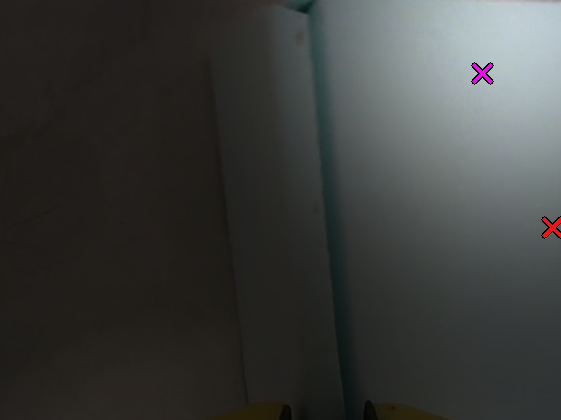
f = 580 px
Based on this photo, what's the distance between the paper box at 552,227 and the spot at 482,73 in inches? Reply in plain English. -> Around 1.4 in.
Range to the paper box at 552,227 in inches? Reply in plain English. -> Roughly 4.5 in from the viewpoint.
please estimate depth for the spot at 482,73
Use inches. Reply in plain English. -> Depth: 4.3 in.
